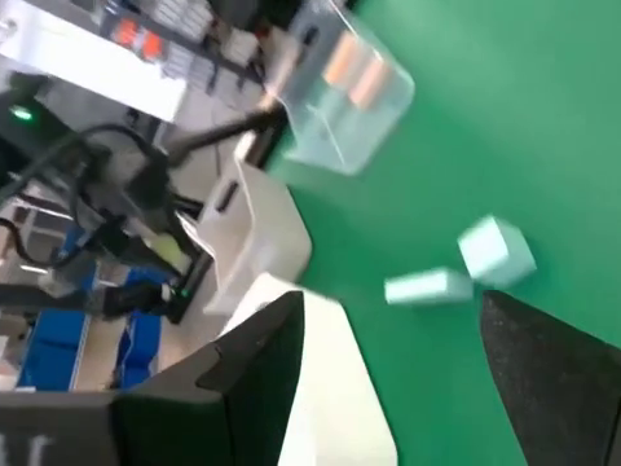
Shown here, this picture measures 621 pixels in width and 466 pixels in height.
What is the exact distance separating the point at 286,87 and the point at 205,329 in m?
0.42

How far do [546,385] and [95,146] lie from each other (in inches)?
15.78

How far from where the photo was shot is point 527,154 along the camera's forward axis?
0.27 meters

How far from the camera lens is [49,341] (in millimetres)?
2419

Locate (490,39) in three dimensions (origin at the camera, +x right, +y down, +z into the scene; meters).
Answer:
(0.146, -0.156, 0.323)

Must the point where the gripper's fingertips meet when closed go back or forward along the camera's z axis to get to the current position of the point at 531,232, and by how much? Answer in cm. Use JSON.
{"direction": "forward", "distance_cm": 14.1}

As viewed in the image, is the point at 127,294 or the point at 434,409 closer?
the point at 434,409

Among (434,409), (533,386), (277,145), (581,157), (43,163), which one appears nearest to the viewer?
(533,386)

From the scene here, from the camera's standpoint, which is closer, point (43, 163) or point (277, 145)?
point (43, 163)

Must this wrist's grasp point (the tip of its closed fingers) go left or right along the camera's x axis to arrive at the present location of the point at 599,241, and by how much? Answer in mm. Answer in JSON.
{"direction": "right", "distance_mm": 135}

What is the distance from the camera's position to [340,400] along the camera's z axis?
30.3 cm

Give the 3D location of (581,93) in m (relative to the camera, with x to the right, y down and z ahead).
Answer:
(0.168, -0.086, 0.242)

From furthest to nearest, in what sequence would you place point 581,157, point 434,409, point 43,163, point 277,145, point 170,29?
point 170,29, point 277,145, point 43,163, point 434,409, point 581,157

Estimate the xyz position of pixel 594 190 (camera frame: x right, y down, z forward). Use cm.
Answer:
(16.1, -2.4, 22.1)

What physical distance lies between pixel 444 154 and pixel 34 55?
17.314 ft

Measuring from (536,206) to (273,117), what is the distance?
0.47m

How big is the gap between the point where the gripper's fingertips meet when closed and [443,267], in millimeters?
213

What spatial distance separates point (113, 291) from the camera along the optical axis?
774mm

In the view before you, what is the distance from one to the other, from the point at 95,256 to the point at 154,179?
0.09 metres

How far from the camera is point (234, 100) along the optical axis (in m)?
2.67

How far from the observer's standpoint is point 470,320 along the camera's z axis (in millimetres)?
271

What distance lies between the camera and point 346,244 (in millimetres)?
430

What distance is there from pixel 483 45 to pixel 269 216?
0.27 m

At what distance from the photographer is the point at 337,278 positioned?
0.43 meters

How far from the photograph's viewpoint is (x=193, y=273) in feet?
2.70

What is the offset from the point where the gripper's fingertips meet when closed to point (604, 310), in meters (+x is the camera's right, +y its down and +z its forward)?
(0.130, 0.021, 0.092)

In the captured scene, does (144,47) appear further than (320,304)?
Yes
